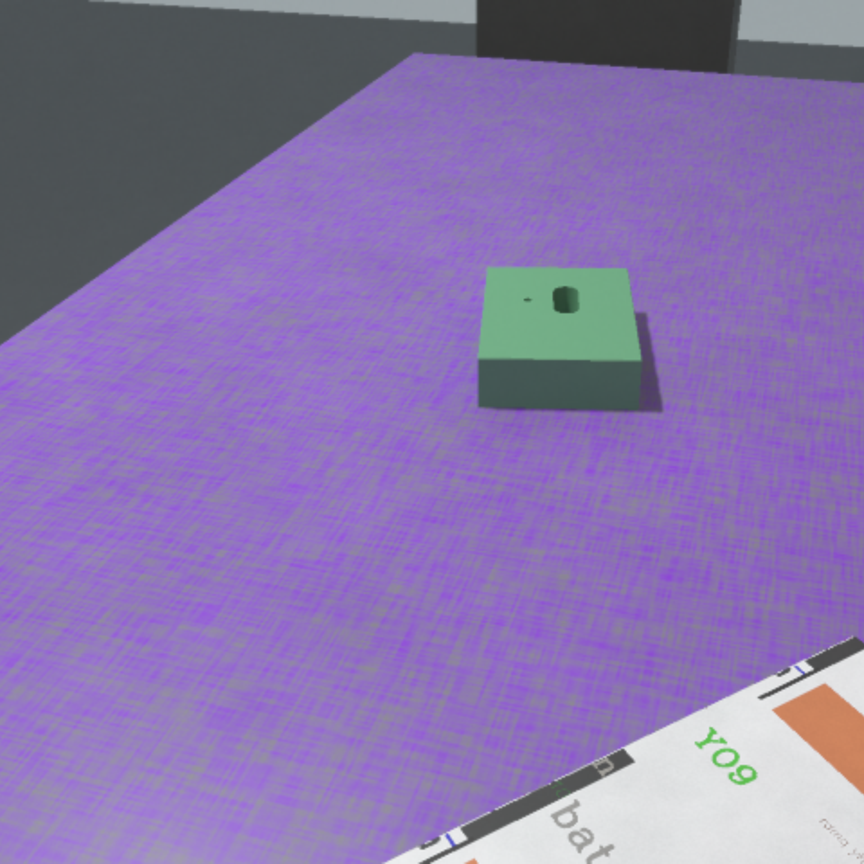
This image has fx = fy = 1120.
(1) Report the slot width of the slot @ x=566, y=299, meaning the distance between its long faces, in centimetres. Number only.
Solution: 1.3
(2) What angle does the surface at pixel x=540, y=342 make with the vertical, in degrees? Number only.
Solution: 90
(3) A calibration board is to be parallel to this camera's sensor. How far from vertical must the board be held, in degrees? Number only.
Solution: 32
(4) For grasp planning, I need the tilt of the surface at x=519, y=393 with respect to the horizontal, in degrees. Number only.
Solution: 90
